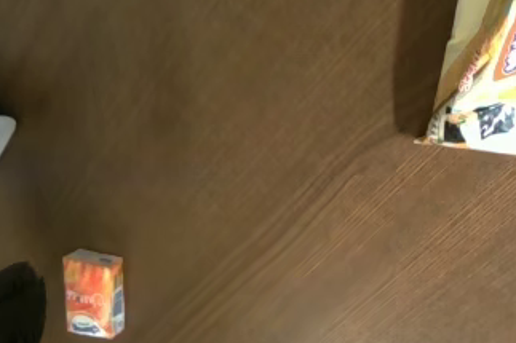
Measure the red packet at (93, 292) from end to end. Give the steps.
True size ≈ 8.2 cm
Edges: (92, 252), (95, 335)
Apparent size = √((95 − 92)² + (335 − 252)²) = 83 px
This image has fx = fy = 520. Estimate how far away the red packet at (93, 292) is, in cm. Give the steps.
Distance from the camera = focal length × true size ÷ apparent size = 520 × 8.2 ÷ 83 = 51.4 cm
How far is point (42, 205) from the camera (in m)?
0.517
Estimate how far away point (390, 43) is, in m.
0.376
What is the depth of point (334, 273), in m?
0.410
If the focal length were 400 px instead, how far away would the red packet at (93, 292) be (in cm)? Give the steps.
Distance from the camera = focal length × true size ÷ apparent size = 400 × 8.2 ÷ 83 = 39.5 cm
